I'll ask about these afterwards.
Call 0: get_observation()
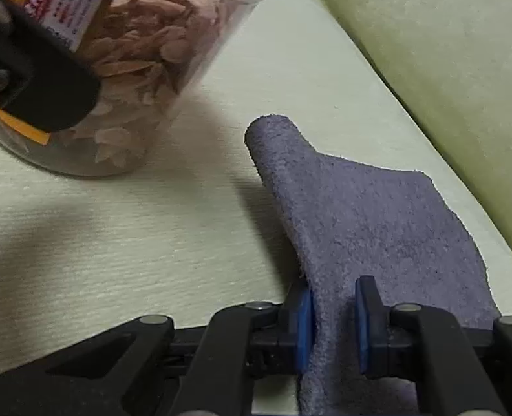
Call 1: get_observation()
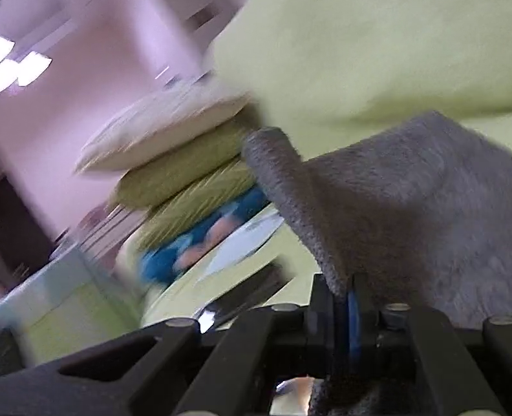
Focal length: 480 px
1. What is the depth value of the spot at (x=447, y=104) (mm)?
Around 586 mm
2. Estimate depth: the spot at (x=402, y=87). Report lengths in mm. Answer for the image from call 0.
Around 453 mm
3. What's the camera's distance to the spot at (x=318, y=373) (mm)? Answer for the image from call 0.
Around 124 mm
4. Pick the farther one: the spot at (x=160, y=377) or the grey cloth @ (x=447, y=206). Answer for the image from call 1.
The grey cloth @ (x=447, y=206)
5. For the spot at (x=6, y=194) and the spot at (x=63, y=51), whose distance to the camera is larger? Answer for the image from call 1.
The spot at (x=6, y=194)
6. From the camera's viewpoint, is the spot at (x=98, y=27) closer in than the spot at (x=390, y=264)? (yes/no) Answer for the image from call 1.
No
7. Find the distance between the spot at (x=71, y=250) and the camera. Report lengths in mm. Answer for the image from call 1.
Around 1210 mm
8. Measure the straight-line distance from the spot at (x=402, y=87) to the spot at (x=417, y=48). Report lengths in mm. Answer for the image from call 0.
Around 42 mm
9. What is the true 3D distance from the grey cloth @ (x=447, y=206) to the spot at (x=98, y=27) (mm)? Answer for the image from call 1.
Around 4001 mm
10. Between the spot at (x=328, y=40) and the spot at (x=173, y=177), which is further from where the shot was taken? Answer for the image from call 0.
The spot at (x=328, y=40)
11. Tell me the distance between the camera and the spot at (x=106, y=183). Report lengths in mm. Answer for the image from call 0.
Around 152 mm
